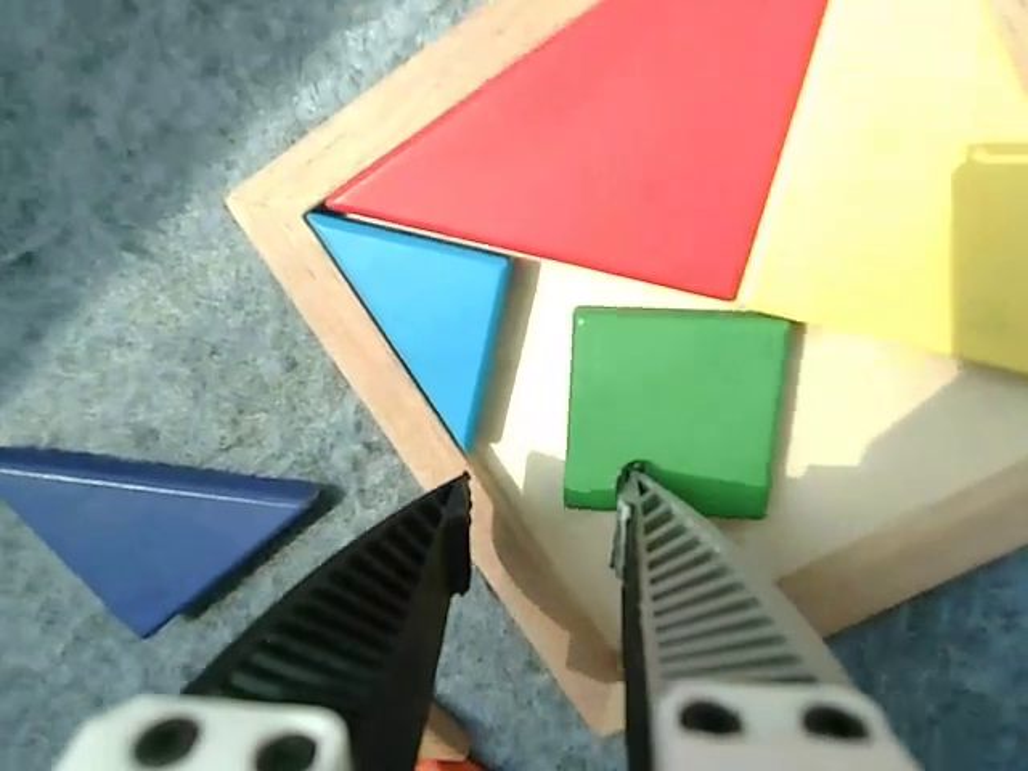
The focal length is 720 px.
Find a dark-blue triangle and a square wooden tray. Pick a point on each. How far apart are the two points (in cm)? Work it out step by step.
Dark-blue triangle: at (146, 521), depth ≈ 13.6 cm
Square wooden tray: at (330, 322), depth ≈ 12.3 cm
Offset in the image plane ≈ 5.2 cm
Depth offset = 13.6 − 12.3 = 1.3 cm
Distance = √(offset in the image plane² + depth offset²) = √(5.2² + 1.3²) = 5.4 cm
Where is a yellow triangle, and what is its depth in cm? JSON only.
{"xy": [900, 211], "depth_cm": 11.0}
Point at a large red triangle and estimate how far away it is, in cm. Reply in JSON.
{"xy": [643, 130], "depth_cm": 11.0}
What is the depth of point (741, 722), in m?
0.073
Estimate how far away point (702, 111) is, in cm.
10.8
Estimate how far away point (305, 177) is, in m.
0.117
